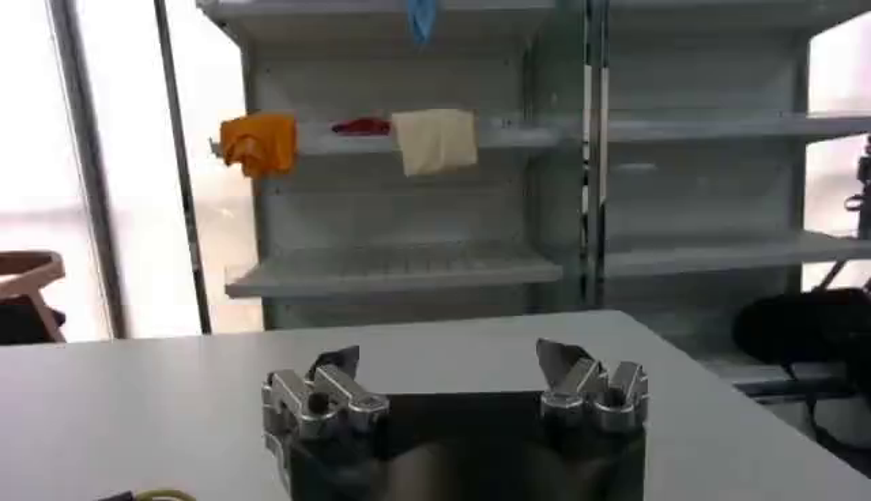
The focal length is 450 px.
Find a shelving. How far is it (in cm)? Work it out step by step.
Location: (313, 271)
Opposite edges: (243, 275), (552, 262)
Span in the image = √((552 − 243)² + (275 − 262)²) = 309 px
Physical span ≈ 87.9 cm
Depth = focal length × physical span / span in the image = 450 × 87.9 / 309 = 128.0 cm
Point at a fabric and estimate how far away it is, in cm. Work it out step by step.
Location: (259, 136)
Opposite edges: (221, 145), (296, 145)
Span in the image = 296 − 221 = 75 px
Physical span ≈ 18.8 cm
Depth = focal length × physical span / span in the image = 450 × 18.8 / 75 = 112.8 cm
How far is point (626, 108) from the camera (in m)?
1.551
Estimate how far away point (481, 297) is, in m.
1.579
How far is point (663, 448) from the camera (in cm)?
35.1
